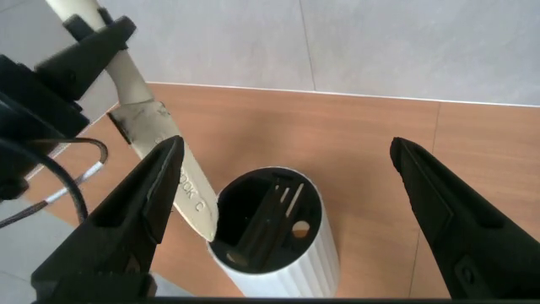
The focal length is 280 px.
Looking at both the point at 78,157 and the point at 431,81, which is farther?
the point at 78,157

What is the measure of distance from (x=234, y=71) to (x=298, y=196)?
669mm

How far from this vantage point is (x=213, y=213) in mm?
333

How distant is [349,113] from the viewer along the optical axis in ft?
2.39

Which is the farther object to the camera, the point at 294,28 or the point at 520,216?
the point at 294,28

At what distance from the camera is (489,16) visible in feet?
1.60

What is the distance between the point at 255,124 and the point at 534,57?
0.63 meters

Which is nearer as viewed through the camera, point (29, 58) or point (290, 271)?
point (290, 271)

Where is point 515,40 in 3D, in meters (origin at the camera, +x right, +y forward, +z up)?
(0.454, 0.498, 0.206)

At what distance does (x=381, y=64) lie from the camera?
652 millimetres

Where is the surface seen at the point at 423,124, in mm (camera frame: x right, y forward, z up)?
(359, 633, 63)

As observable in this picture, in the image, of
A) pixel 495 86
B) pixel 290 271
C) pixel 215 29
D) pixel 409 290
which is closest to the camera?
pixel 290 271

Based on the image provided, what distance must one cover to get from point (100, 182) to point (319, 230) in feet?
2.42

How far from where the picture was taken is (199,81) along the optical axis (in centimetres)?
104.5

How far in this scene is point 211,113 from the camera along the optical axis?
92.2 cm

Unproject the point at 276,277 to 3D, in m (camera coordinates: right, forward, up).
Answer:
(0.009, 0.299, -0.137)

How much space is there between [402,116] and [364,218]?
29.3 centimetres

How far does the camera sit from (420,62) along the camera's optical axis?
60.4 centimetres

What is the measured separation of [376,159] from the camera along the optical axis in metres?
0.61

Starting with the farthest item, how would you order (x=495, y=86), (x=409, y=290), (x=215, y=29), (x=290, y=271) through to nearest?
1. (x=215, y=29)
2. (x=495, y=86)
3. (x=409, y=290)
4. (x=290, y=271)

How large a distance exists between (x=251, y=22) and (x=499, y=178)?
66.1cm

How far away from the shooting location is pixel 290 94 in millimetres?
847

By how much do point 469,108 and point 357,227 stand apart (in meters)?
0.40
